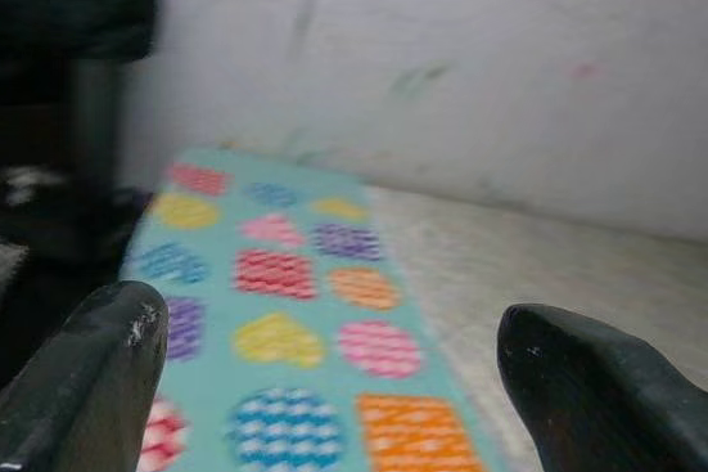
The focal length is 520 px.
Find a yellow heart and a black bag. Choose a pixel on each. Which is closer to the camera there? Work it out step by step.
Yellow heart: pixel (273, 337), depth ≈ 73.2 cm
Black bag: pixel (46, 241), depth ≈ 98.9 cm
Compare the depths: 73.2 < 98.9
Answer: yellow heart
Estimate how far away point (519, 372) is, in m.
0.09
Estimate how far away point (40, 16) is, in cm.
82.9
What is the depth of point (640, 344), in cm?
7.5
